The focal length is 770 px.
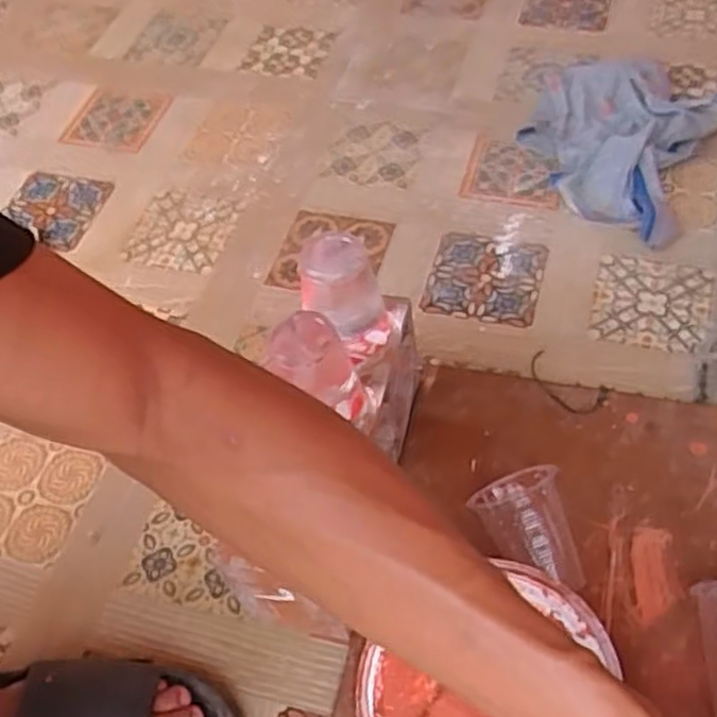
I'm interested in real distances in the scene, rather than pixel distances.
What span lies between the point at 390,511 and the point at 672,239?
581 millimetres

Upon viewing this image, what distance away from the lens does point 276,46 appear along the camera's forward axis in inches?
41.67

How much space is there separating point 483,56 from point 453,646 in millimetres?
865

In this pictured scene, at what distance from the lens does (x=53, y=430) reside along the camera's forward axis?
0.288 meters

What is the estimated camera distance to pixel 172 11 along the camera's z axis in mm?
1149

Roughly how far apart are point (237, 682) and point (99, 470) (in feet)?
0.779

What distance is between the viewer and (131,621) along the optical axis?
0.605 meters

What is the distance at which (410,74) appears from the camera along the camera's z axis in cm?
100.1

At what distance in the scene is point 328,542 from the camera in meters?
0.307

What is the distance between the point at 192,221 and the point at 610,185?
0.449 meters

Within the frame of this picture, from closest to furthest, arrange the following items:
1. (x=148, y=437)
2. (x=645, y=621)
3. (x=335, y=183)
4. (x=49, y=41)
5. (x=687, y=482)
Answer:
(x=148, y=437) < (x=645, y=621) < (x=687, y=482) < (x=335, y=183) < (x=49, y=41)

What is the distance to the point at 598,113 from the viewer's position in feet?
2.899

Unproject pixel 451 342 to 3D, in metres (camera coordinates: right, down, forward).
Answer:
(0.089, -0.014, 0.732)

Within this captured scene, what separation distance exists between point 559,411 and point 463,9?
0.653 m

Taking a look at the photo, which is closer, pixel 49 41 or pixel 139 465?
pixel 139 465

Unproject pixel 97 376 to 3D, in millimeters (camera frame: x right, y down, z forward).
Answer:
(-93, 7, 285)

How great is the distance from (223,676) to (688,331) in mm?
509

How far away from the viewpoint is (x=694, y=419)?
642mm

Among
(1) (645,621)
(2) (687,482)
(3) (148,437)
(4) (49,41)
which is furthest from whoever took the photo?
(4) (49,41)

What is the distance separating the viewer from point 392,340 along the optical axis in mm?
590

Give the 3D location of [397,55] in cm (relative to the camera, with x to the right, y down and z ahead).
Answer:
(5.2, -38.1, 102.4)

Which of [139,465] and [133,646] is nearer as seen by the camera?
[139,465]

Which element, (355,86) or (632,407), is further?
(355,86)
